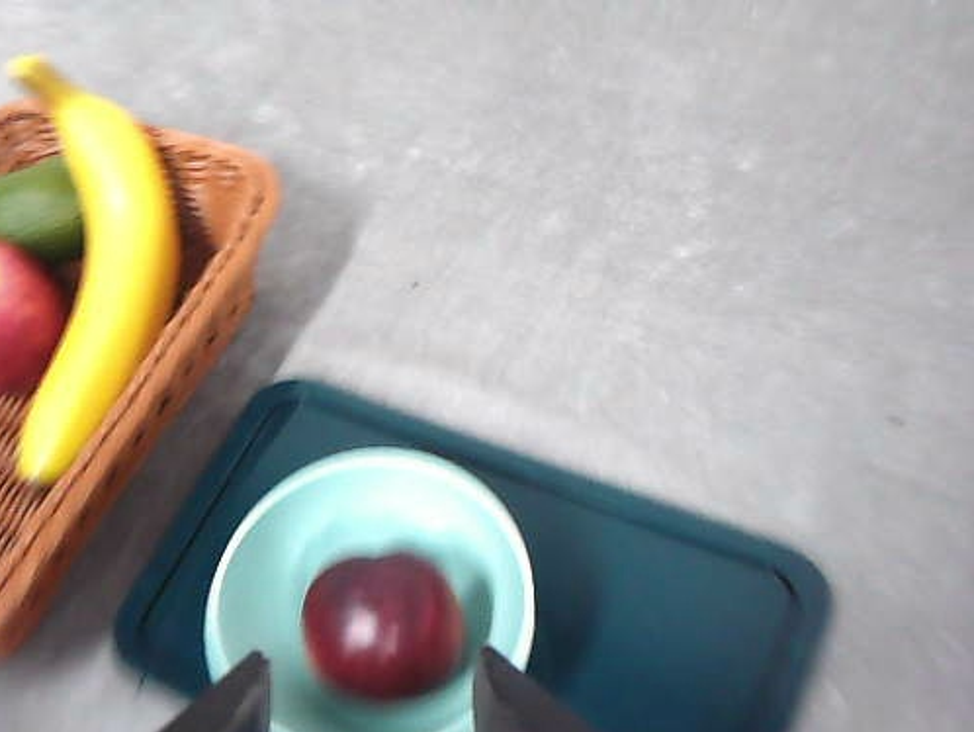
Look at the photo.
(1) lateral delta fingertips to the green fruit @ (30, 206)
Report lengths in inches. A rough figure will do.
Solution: My estimate is 6 in left.
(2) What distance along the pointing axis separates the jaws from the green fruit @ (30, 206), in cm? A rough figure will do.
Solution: 35 cm along the approach axis.
